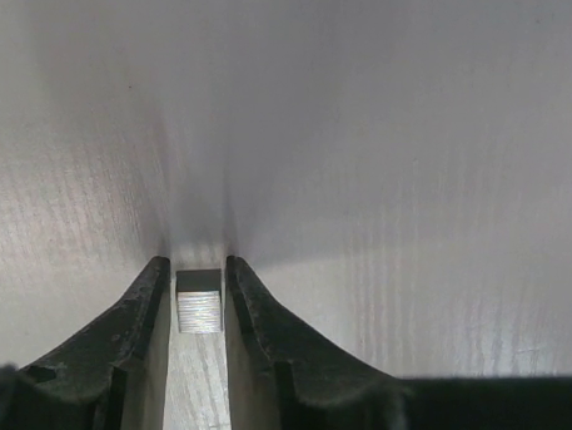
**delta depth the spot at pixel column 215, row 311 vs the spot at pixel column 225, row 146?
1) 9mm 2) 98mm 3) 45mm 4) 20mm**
4

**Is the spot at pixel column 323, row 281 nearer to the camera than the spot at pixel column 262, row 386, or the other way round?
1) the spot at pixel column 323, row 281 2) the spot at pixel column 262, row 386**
2

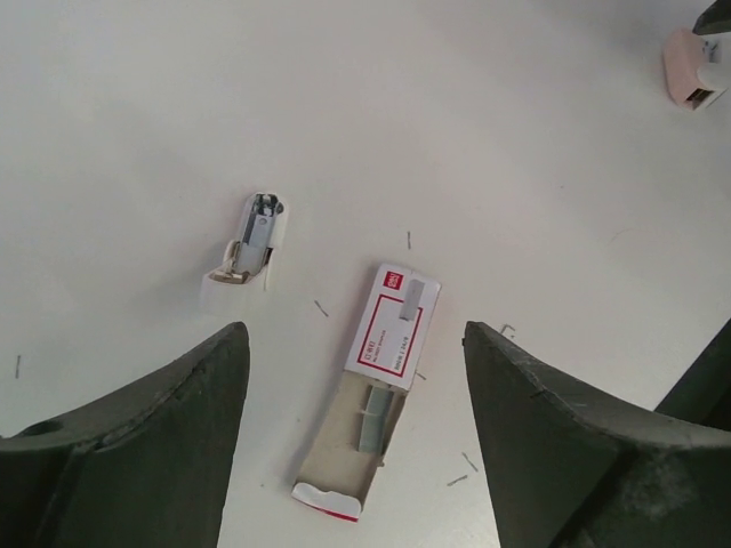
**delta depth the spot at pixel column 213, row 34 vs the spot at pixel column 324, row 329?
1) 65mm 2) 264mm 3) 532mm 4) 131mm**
1

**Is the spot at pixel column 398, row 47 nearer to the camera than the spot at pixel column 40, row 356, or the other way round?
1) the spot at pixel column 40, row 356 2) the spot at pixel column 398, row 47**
1

